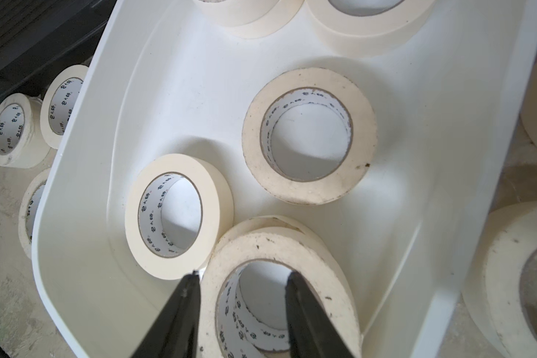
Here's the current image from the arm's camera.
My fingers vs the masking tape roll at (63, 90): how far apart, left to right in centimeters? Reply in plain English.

The left/right displacement of the masking tape roll at (63, 90) relative to the tool tip is 26.8 cm to the left.

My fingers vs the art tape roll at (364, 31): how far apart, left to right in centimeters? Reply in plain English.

The left/right displacement of the art tape roll at (364, 31) relative to the tool tip is 10.8 cm to the right.

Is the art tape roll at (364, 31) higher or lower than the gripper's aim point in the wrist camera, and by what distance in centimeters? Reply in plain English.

In the gripper's frame, the art tape roll at (364, 31) sits relative to its pointing line, up or down, at 7.5 cm up.

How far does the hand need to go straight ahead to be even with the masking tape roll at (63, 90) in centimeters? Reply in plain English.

The forward distance from the fingertips along the gripper's pointing direction to the masking tape roll at (63, 90) is 30.3 cm.

